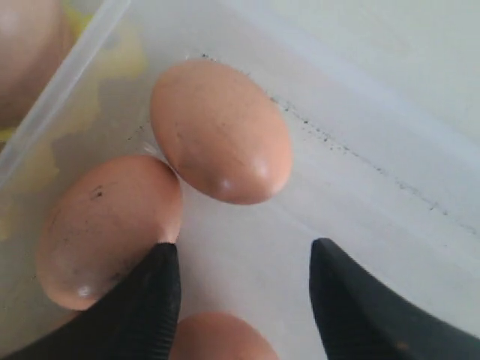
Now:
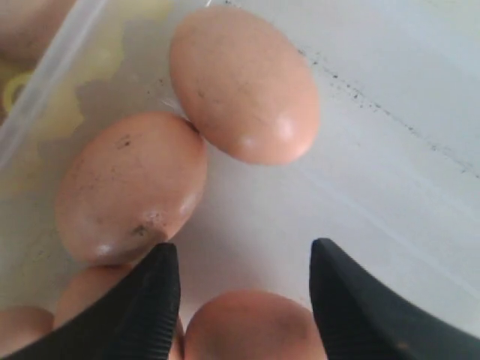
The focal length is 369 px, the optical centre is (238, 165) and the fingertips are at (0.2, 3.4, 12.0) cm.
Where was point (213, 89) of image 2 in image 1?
[192, 131]
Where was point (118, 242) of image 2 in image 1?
[97, 288]
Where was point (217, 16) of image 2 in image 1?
[195, 68]
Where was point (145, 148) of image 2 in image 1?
[126, 190]
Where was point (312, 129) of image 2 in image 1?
[286, 169]
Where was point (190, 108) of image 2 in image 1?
[169, 150]
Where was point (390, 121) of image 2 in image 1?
[359, 162]
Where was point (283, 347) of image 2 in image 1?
out of view
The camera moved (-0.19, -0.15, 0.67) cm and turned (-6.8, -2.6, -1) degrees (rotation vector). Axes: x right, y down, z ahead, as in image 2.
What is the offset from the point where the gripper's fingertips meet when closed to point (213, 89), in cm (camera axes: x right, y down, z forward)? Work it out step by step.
In image 1: (192, 131)
Lens distortion: small
Without the rotation = (192, 131) rotated by (6.8, 2.6, 1) degrees = (209, 86)
Shift in x = 209 - 213 = -4 px, too small to triangulate
Depth by eye: about 10.9 cm
Right of the camera = (x - centre x) * depth / focal length = (213 - 238) * 10.9 / 369 = -0.7 cm
Down from the camera = (y - centre y) * depth / focal length = (89 - 165) * 10.9 / 369 = -2.2 cm
From the fingertips = (right, down, depth) - fingertips = (-0.7, -2.2, 10.9) - (0.2, 3.4, 12.0) = (-0.9, -5.6, -1.1) cm
Would the fingertips close on that exact spot? no
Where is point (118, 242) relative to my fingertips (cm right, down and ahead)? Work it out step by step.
In image 1: (97, 288)
Lens distortion: small
Without the rotation = (97, 288) rotated by (6.8, 2.6, 1) degrees = (118, 237)
Shift in y = 237 - 242 = -5 px, too small to triangulate
Depth by eye: about 11.4 cm
Right of the camera = (x - centre x) * depth / focal length = (118 - 238) * 11.4 / 369 = -3.7 cm
Down from the camera = (y - centre y) * depth / focal length = (242 - 165) * 11.4 / 369 = 2.4 cm
From the fingertips = (right, down, depth) - fingertips = (-3.7, 2.4, 11.4) - (0.2, 3.4, 12.0) = (-3.9, -1.0, -0.6) cm
Would the fingertips close on that exact spot? maybe
